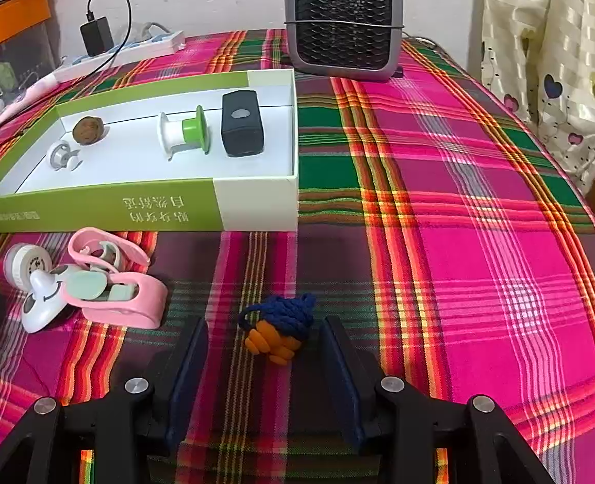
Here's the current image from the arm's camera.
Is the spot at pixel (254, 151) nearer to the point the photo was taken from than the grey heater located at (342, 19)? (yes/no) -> Yes
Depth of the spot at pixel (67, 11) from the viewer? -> The distance between the camera and the spot at pixel (67, 11) comes out to 41.2 cm.
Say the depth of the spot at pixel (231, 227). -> The z-distance from the camera to the spot at pixel (231, 227) is 15.8 cm.
